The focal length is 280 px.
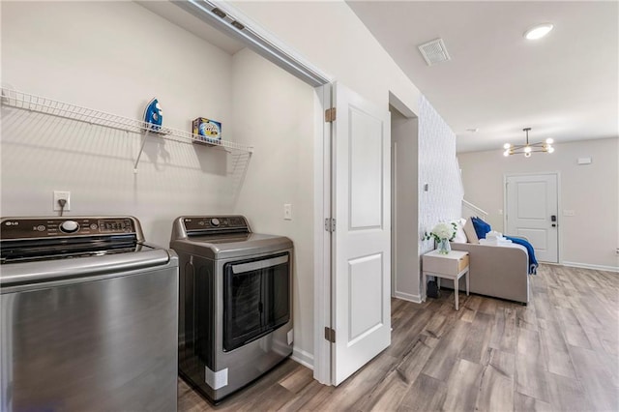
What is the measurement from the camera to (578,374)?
1930 mm

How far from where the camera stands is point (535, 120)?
14.4 ft

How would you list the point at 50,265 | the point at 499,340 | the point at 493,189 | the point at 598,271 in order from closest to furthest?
the point at 50,265 < the point at 499,340 < the point at 598,271 < the point at 493,189

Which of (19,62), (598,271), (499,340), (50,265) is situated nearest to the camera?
(50,265)

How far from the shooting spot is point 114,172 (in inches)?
73.5

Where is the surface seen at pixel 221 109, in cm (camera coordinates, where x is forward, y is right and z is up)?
(254, -82, 89)

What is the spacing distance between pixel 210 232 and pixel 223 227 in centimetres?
12

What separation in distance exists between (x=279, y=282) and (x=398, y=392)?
1.03 meters

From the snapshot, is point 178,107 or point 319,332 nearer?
point 319,332

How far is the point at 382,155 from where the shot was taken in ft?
7.25

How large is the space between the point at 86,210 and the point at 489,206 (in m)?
7.49

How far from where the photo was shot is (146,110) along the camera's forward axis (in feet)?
6.42

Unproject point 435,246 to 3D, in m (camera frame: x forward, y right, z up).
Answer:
(3.92, 1.79, -0.57)

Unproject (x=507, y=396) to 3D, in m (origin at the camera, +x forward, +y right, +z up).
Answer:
(1.71, 1.23, -1.18)

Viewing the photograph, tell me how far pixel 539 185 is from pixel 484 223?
308 centimetres

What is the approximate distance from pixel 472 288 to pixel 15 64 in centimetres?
472

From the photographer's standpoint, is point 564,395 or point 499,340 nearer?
point 564,395

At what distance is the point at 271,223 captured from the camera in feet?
7.32

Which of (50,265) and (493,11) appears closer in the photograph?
(50,265)

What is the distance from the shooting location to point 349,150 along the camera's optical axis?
187 centimetres

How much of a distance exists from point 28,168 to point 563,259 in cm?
812

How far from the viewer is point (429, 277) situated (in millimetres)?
3729

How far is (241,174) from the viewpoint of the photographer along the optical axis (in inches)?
98.3
